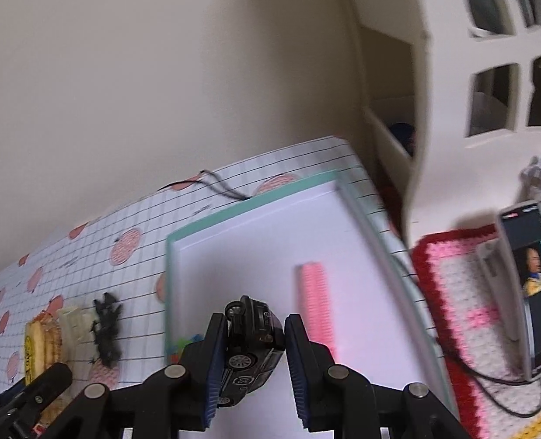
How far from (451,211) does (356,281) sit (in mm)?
130

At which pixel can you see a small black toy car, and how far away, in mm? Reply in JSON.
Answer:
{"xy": [250, 351], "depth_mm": 101}

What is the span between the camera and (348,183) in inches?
11.40

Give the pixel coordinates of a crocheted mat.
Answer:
[480,323]

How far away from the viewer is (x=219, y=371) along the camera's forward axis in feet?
0.288

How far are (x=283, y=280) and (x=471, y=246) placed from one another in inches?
8.46

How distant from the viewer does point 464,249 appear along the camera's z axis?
237 millimetres

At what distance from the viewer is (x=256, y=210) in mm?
330

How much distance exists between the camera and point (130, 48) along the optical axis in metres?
0.334

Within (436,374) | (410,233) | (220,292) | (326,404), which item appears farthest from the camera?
(220,292)

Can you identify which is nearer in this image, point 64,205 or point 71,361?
point 71,361

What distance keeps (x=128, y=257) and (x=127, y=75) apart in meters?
0.311

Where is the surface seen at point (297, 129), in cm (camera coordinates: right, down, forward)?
(5.1, -17.1, 48.9)

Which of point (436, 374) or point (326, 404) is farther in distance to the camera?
point (436, 374)

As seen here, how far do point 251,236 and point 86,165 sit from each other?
0.419m

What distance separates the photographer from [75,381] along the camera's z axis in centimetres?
24.7

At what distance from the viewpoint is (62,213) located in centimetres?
54.3

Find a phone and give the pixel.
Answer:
(537, 288)

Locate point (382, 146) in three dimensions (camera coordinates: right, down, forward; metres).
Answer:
(0.199, -0.133, 0.440)

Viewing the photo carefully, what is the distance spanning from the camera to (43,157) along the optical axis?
0.426 m
